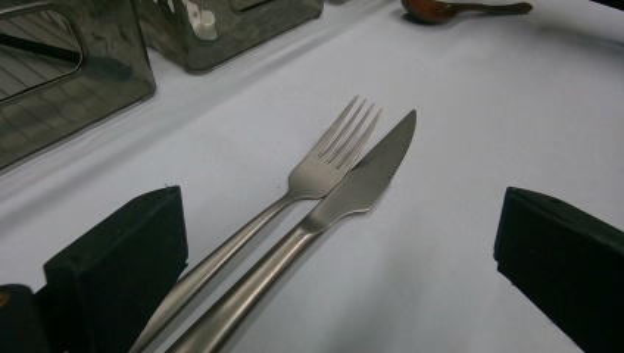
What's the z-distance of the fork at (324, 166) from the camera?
about 17.1 centimeters
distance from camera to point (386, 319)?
about 12.4 centimeters
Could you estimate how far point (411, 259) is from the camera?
about 14.3 centimeters
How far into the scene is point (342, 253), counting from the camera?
about 14.0 centimeters
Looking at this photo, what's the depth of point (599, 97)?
about 26.2 centimeters
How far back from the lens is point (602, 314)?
about 6.2 centimeters
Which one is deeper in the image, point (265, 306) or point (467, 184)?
point (467, 184)
